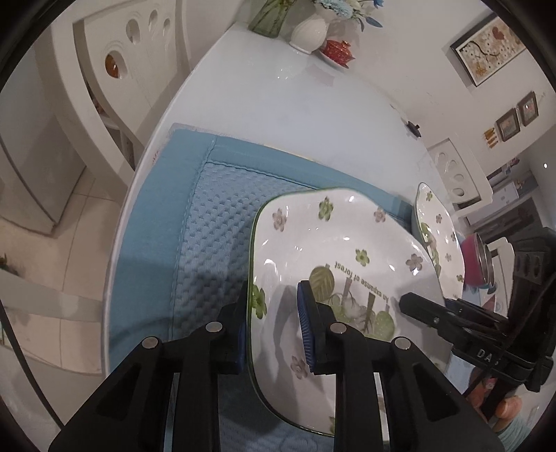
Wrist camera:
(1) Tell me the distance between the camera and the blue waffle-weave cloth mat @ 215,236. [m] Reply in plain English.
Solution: From the lens, the blue waffle-weave cloth mat @ 215,236 is about 0.13 m away.
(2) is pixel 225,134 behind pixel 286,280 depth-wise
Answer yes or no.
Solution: Yes
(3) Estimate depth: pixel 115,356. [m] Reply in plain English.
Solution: Pixel 115,356 sits 0.07 m from the camera.
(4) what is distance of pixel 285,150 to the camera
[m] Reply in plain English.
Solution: The z-distance from the camera to pixel 285,150 is 0.20 m.
